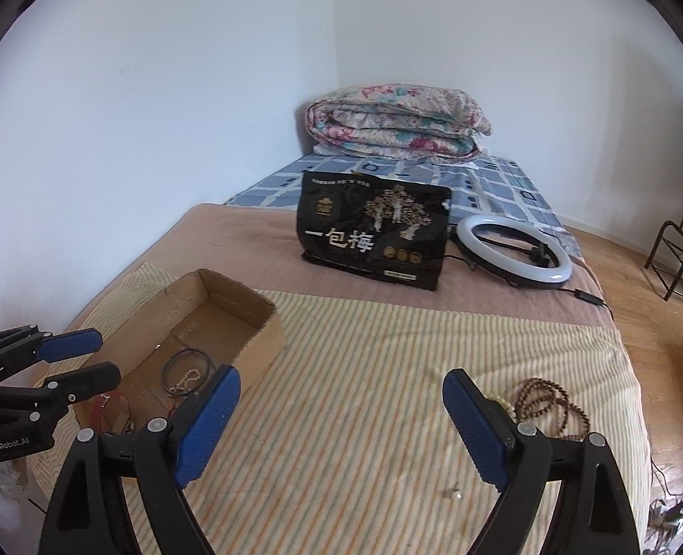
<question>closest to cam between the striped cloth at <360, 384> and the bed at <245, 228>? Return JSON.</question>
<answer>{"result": "striped cloth"}</answer>
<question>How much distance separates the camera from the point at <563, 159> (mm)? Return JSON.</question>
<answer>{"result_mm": 1123}</answer>
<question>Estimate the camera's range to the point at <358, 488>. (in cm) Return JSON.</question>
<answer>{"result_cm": 19.7}</answer>
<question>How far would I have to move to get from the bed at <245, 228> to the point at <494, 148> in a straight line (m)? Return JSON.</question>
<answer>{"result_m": 1.391}</answer>
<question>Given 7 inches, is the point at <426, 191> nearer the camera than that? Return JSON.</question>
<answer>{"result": false}</answer>
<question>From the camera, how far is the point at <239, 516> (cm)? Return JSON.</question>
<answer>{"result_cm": 17.1}</answer>
